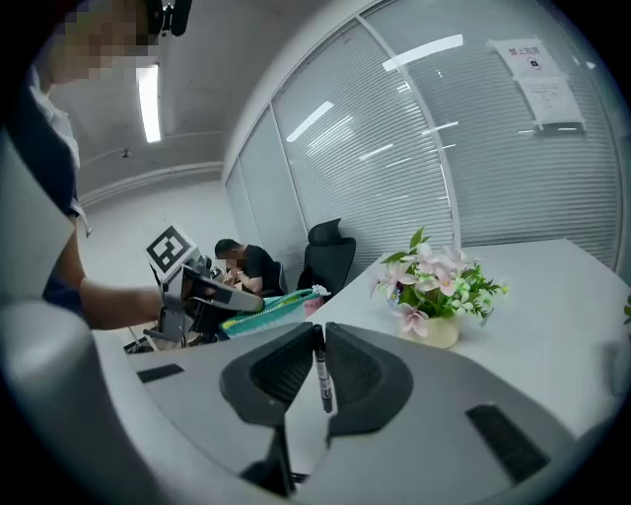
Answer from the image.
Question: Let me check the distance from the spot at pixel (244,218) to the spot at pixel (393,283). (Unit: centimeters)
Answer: 262.9 centimetres

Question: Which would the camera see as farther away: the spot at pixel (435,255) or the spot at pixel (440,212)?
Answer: the spot at pixel (440,212)

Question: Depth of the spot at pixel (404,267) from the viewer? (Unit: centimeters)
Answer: 24.0 centimetres

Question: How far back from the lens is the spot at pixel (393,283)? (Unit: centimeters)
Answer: 24.6 centimetres

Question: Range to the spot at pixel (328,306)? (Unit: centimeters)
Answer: 49.4 centimetres

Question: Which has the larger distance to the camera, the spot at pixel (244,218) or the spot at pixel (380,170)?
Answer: the spot at pixel (244,218)

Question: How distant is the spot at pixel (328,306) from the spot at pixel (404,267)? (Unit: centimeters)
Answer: 32.3 centimetres

